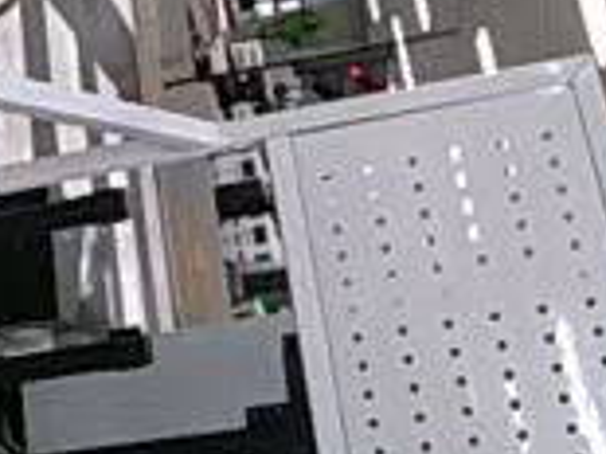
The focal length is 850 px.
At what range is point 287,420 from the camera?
1365 mm

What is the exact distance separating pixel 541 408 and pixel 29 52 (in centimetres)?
400.0

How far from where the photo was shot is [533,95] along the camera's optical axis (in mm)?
527

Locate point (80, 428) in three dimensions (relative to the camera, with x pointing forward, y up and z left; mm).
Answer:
(2117, -519, 572)

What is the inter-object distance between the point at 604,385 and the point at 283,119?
0.228 m

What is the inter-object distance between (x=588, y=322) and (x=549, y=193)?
0.241ft

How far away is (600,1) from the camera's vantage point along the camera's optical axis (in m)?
4.340

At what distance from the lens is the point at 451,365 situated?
1.629 feet

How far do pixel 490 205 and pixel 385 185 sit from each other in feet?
0.192

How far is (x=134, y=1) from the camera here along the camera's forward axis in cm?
674.3

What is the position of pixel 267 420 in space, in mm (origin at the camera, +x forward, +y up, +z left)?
(1367, -307, 62)

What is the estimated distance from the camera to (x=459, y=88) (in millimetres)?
529

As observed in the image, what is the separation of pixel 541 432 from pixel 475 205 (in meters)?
0.127

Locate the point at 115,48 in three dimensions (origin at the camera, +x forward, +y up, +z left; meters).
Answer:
(6.002, 1.295, 1.362)

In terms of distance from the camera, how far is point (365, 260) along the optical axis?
1.673ft

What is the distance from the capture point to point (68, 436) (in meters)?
2.117

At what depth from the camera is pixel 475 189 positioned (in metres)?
0.516
